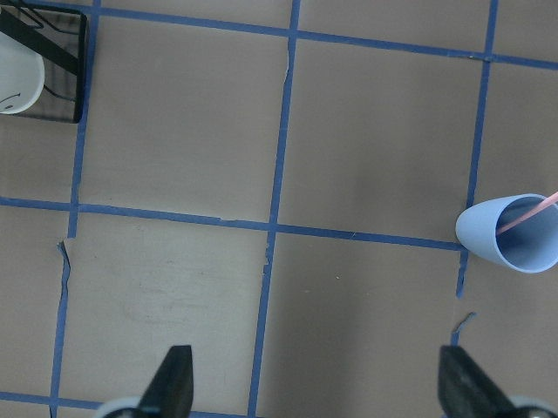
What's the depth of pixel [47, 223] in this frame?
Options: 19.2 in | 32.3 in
19.2 in
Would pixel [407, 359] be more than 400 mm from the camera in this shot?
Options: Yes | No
Yes
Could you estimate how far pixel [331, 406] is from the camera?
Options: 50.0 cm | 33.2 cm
50.0 cm
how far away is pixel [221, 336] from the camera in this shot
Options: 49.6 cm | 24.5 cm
49.6 cm
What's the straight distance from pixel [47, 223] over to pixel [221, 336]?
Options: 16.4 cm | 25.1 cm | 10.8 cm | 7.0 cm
25.1 cm
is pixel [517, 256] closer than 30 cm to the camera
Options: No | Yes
No
